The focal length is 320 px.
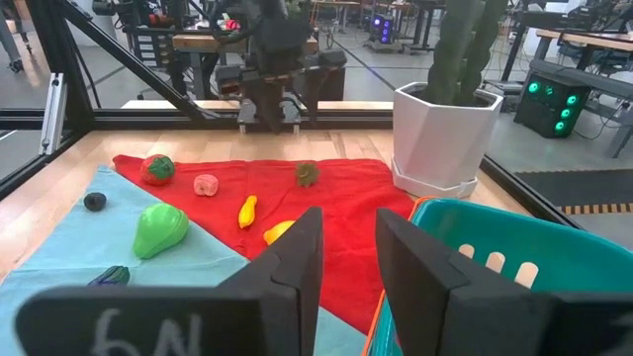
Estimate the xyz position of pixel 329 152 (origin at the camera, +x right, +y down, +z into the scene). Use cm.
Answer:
(2.3, -4.6, 58.6)

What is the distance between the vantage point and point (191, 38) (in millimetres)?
1822

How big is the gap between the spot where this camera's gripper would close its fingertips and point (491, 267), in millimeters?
262

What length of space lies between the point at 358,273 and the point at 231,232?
153 millimetres

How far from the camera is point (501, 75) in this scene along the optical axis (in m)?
3.652

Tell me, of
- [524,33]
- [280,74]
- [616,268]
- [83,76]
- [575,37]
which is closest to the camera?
[616,268]

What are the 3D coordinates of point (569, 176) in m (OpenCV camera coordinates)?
(1.827, -0.011, 2.311)

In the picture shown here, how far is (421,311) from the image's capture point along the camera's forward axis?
0.072 metres

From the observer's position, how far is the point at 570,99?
274.0 cm

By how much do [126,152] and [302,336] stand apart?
0.595m

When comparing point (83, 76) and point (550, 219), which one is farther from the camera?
point (83, 76)

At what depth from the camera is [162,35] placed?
1.898m

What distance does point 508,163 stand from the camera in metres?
2.454

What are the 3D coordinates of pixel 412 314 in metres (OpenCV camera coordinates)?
(0.023, 0.033, 0.077)

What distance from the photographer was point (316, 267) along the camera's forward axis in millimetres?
88

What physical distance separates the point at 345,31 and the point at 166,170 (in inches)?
175.33

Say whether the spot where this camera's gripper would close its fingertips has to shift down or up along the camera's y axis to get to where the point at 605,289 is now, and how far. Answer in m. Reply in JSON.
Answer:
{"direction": "down", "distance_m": 0.067}

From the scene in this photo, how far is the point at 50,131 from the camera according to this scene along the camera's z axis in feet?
1.813

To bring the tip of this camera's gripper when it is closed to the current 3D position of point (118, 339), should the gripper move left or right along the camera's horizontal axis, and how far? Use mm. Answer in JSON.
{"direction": "left", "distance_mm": 33}

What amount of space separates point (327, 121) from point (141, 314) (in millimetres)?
660

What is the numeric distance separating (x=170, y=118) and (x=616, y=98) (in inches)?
131.26

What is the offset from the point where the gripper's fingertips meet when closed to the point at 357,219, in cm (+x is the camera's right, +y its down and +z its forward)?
(4.1, 3.4, 30.6)

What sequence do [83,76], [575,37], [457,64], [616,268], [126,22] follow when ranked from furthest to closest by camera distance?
[575,37], [126,22], [83,76], [457,64], [616,268]

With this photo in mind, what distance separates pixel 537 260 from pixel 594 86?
317.7 centimetres

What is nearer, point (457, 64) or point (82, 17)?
point (457, 64)

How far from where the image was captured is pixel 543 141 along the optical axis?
2850 mm

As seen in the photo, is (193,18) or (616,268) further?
(193,18)
